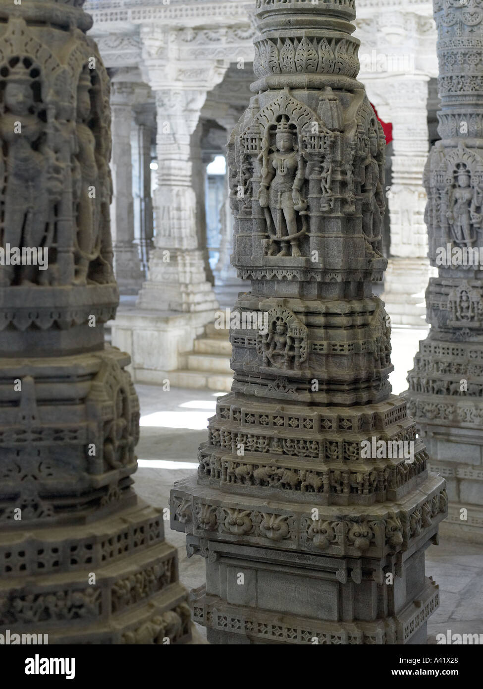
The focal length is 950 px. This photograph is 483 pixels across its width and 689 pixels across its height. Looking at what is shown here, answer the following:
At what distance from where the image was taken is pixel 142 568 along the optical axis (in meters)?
3.14

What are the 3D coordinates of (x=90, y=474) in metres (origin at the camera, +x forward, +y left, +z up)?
(3.09, 0.49, -0.42)

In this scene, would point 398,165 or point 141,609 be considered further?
point 398,165

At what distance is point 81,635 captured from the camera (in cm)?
291

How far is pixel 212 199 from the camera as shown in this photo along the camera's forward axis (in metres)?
30.2

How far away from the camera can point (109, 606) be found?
2.98 meters

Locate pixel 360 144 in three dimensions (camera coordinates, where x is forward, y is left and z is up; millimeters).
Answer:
(4766, -597, 998)

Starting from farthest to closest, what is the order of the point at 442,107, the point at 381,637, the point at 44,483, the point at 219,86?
the point at 219,86 > the point at 442,107 > the point at 381,637 > the point at 44,483

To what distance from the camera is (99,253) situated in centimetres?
325

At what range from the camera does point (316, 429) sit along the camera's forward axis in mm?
4723

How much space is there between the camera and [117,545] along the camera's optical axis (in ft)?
10.2

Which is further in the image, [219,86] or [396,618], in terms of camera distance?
[219,86]

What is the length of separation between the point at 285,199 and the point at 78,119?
6.01ft

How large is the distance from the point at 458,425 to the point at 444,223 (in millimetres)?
1527

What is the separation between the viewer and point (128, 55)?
1464cm

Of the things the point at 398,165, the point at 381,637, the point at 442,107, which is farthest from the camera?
the point at 398,165

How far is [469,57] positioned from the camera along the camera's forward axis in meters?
7.00

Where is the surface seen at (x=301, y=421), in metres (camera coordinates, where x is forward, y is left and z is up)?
(4.76, -0.30, -0.39)

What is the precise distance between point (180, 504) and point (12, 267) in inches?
86.7

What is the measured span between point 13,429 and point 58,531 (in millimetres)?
359

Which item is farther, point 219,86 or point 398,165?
point 219,86

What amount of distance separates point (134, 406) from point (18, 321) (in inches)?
19.3

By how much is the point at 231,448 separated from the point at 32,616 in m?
2.12
